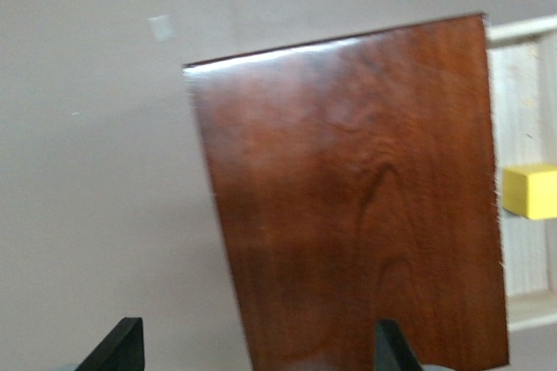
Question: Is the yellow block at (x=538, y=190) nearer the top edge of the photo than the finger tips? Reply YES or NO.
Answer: YES

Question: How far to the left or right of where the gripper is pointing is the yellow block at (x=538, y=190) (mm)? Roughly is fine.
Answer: 272 to the right

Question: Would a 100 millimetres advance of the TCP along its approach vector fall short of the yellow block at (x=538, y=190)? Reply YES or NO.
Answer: YES

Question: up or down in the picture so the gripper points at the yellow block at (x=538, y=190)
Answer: up

